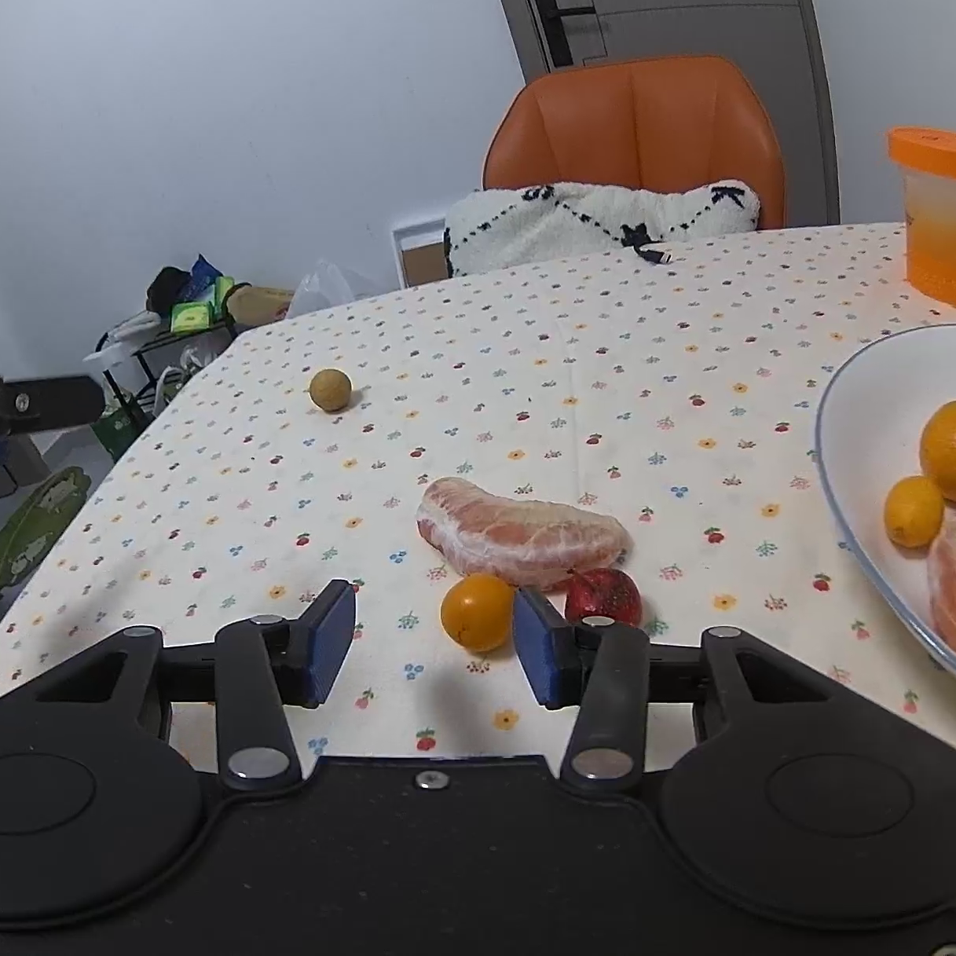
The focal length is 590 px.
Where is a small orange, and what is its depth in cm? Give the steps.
Pixel: (474, 606)
Edges: (474, 651), (478, 573)
Apparent size = √((478 − 474)² + (651 − 573)²) = 78 px
Real size ≈ 2.6 cm
Depth = focal length × real size ÷ apparent size = 590 × 2.6 ÷ 78 = 19.7 cm
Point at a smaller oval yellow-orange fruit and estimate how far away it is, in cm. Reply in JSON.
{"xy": [915, 503], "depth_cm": 14.3}
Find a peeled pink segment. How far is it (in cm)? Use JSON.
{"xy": [522, 543], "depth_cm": 19.9}
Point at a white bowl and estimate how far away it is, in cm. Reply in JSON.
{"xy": [880, 401], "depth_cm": 18.6}
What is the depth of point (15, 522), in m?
2.08
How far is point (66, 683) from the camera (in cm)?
7.0
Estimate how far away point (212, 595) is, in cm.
25.2
